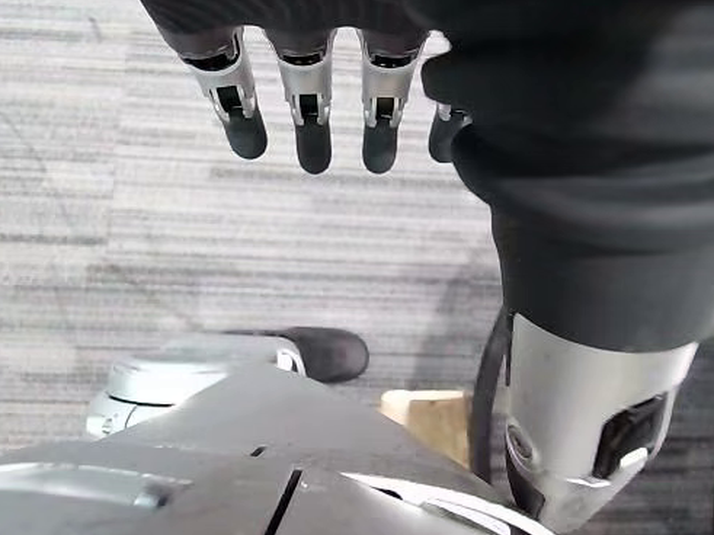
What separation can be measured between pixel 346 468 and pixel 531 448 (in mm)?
46

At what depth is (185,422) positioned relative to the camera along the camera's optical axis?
164 millimetres

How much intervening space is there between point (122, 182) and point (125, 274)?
0.12 meters

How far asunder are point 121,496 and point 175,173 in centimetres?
54.0

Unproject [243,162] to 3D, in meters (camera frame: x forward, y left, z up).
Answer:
(0.577, 0.148, 0.137)

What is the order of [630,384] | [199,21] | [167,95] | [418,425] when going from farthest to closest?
1. [167,95]
2. [418,425]
3. [199,21]
4. [630,384]

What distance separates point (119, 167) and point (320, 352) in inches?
13.72

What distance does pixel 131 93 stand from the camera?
584mm

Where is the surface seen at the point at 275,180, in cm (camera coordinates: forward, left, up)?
(57.5, 10.6, 11.2)

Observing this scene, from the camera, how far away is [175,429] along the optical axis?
154 millimetres

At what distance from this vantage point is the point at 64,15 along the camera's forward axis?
0.60 metres

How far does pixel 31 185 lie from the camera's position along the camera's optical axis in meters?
0.56

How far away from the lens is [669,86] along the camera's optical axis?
0.151 feet

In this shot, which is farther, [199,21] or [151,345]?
[151,345]

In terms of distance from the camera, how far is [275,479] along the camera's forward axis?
99 millimetres

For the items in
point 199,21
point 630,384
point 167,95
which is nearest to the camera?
point 630,384

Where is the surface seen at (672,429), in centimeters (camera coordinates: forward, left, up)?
(53.8, -38.8, -20.0)

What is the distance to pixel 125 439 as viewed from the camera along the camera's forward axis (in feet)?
0.41

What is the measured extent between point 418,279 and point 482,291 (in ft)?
0.28

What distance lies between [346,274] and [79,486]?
18.51 inches

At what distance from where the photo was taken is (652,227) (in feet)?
0.18

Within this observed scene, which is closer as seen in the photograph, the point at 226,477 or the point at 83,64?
the point at 226,477
